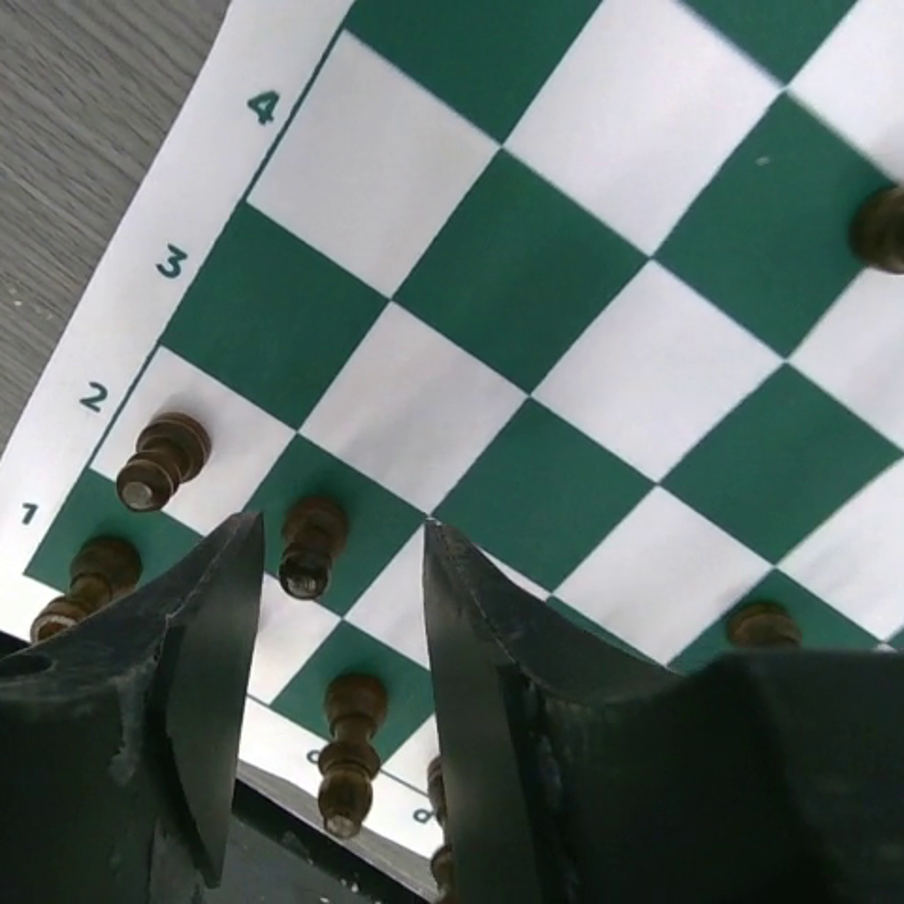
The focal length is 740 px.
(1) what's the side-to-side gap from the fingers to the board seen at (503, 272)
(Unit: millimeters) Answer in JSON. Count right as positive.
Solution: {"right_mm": 33}
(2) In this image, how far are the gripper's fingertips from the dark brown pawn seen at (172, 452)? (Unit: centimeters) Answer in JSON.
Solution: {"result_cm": 4.1}
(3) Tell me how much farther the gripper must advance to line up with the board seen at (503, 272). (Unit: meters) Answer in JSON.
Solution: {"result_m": 0.043}
